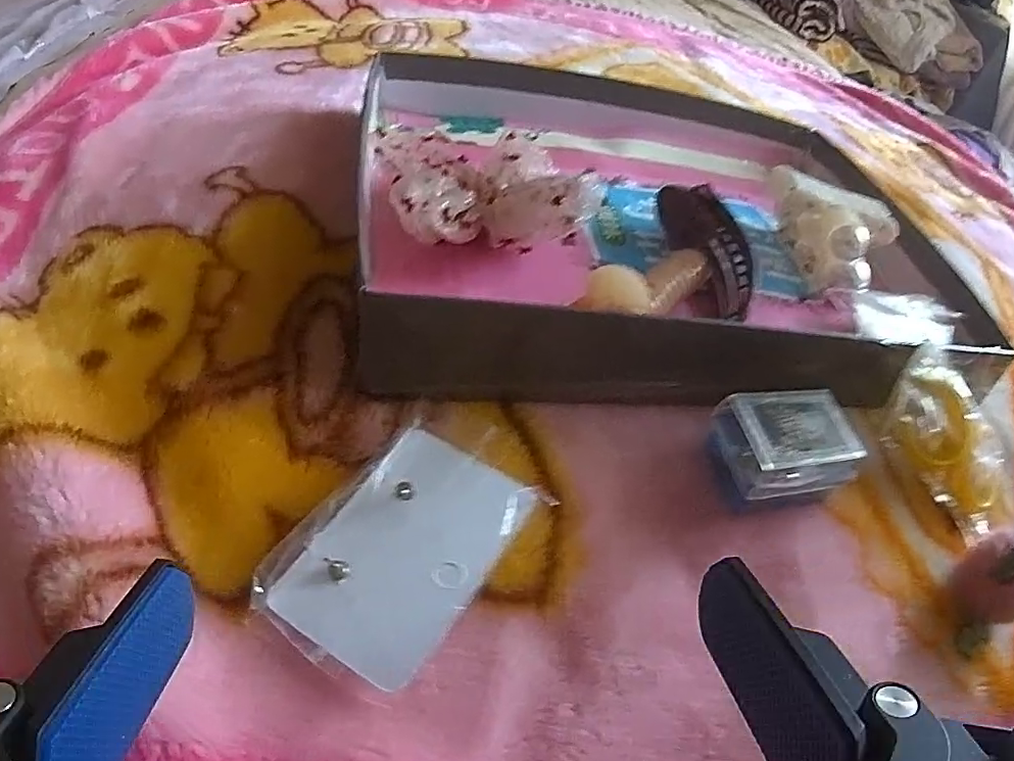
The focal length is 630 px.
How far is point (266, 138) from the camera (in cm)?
29.5
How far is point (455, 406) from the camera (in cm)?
19.0
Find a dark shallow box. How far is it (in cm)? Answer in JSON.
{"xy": [608, 365], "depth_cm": 18.4}
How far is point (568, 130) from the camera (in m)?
0.343
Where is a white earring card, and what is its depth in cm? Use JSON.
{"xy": [403, 569], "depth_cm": 14.4}
